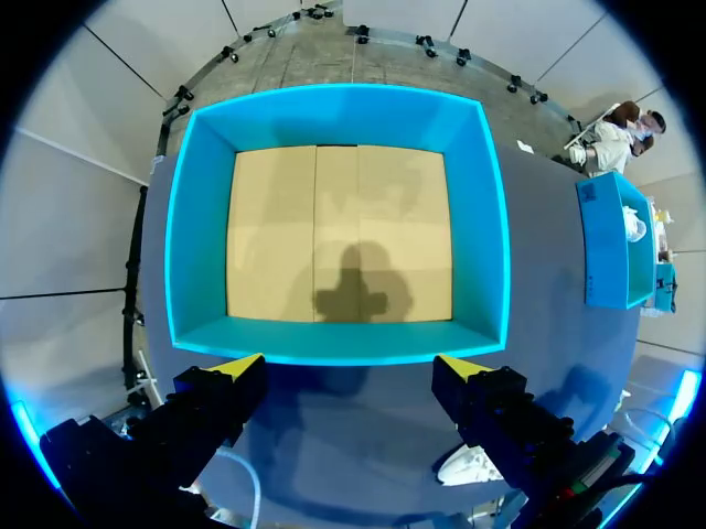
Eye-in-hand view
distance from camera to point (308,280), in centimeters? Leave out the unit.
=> 34.0
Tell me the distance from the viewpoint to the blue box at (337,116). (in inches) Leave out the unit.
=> 10.3
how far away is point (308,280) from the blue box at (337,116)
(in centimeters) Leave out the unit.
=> 23.8
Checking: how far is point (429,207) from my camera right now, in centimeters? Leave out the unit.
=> 34.2
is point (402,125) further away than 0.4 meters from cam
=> No
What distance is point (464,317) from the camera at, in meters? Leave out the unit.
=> 0.300
